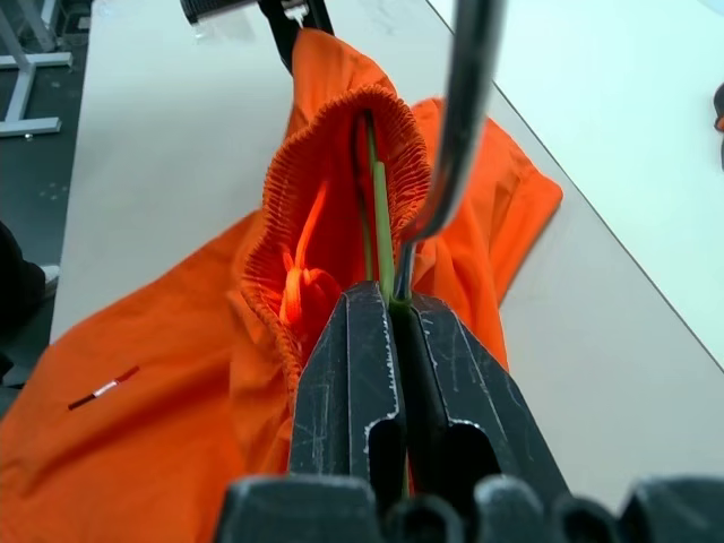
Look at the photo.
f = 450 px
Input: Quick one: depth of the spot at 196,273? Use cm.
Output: About 27.6 centimetres.
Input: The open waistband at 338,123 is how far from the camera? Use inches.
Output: About 5.0 inches.
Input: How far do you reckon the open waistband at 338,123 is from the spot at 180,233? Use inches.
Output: About 8.5 inches.
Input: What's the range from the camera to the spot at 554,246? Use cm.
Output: About 32.8 centimetres.
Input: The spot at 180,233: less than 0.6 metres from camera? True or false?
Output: True.
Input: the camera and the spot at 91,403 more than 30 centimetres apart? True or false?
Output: False.
